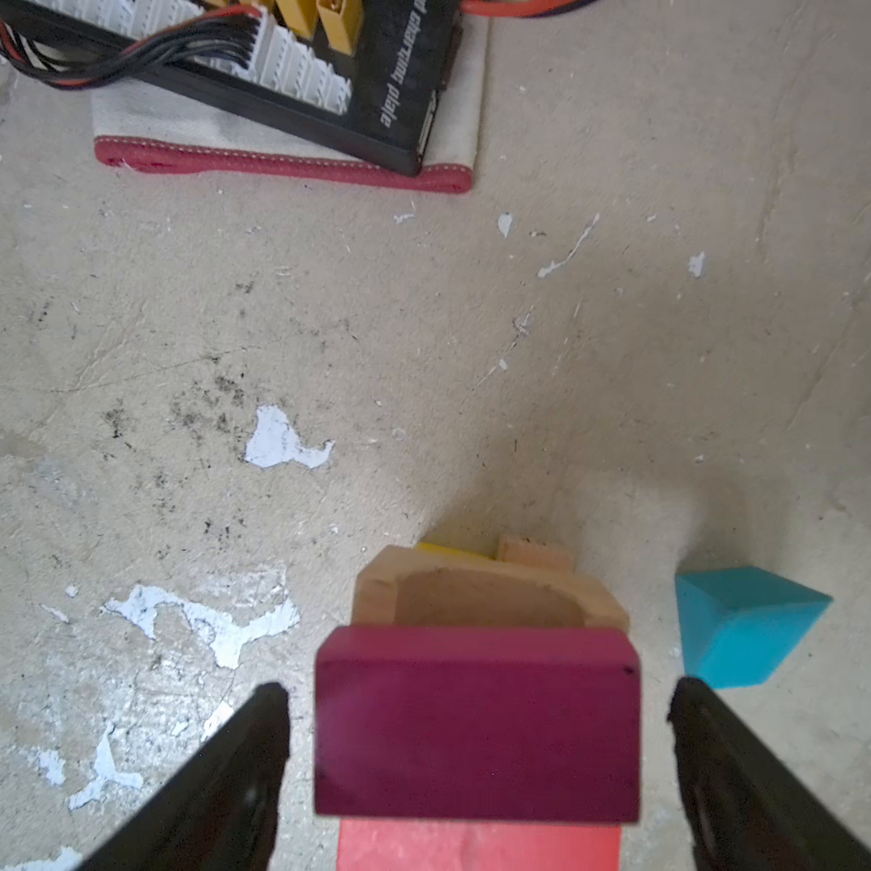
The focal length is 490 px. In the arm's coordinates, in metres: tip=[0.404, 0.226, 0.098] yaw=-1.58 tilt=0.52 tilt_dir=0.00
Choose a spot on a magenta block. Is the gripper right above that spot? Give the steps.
Magenta block: at (479, 727)
Spot straight below the gripper: (471, 713)
Gap right in the picture ~ 0.001 m
Gap up in the picture ~ 0.000 m
Picture right, in the arm's axes = (cos(yaw), sin(yaw)) = (cos(-1.58), sin(-1.58)) = (-0.009, -1.000)
Picture up, in the arm's axes = (-sin(yaw), cos(yaw)) = (1.000, -0.009)
Move = gap right * picture right + gap up * picture up = 0.001 * (-0.009, -1.000) + 0.000 * (1.000, -0.009) = (0.000, -0.001) m
New position = tip + move = (0.404, 0.226) + (0.000, -0.001) = (0.404, 0.225) m
Length of the move = sqrt(0.000**2 + (-0.001)**2) = 0.001 m
Lined up (within 0.02 m)? 0.001 < 0.02, so yes
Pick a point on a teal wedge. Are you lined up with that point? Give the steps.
Teal wedge: at (740, 626)
Spot straight below the gripper: (471, 713)
Gap right in the picture ~ 0.079 m
Gap up in the picture ~ 0.000 m
Picture right, in the arm's axes = (cos(yaw), sin(yaw)) = (cos(-1.58), sin(-1.58)) = (-0.009, -1.000)
Picture up, in the arm's axes = (-sin(yaw), cos(yaw)) = (1.000, -0.009)
Move = gap right * picture right + gap up * picture up = 0.079 * (-0.009, -1.000) + 0.000 * (1.000, -0.009) = (-0.001, -0.079) m
New position = tip + move = (0.404, 0.226) + (-0.001, -0.079) = (0.403, 0.147) m
Length of the move = sqrt((-0.001)**2 + (-0.079)**2) = 0.079 m
Lined up (within 0.02 m)? 0.079 >= 0.02, so no
